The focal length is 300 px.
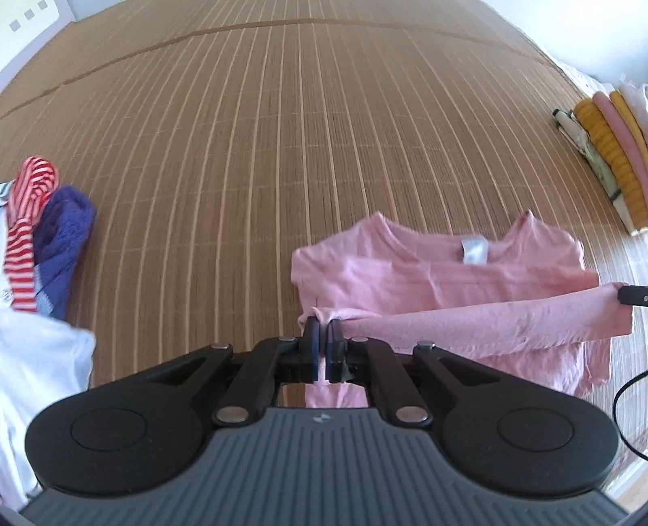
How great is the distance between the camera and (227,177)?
0.315 meters

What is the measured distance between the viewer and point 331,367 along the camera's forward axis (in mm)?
112

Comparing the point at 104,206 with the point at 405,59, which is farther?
the point at 405,59

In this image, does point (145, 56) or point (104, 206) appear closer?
point (104, 206)

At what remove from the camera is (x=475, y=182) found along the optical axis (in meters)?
0.323

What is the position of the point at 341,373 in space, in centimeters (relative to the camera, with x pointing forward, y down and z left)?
(11.1, 3.9, -0.6)

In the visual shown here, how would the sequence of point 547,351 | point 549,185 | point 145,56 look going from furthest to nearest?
point 145,56 → point 549,185 → point 547,351

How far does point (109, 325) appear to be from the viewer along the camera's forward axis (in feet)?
0.791

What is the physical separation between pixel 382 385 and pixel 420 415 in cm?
1.6

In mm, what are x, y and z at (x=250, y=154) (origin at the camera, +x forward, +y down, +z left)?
(330, -136, 89)

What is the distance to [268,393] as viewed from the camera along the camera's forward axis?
0.074 metres

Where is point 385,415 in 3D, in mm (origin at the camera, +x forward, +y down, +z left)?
(64, 34, -14)

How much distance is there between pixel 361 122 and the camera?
359mm

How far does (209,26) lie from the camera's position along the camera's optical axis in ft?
1.749

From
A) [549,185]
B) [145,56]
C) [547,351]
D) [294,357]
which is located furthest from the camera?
[145,56]

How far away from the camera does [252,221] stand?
0.289 meters

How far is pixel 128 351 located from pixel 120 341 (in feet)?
0.050

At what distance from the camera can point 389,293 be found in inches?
10.19

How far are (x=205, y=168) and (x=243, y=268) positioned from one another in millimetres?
145

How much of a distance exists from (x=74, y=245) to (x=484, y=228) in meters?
0.460

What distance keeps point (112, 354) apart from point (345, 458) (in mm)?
280

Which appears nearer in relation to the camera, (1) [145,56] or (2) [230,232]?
(2) [230,232]

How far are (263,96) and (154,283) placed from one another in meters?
0.302
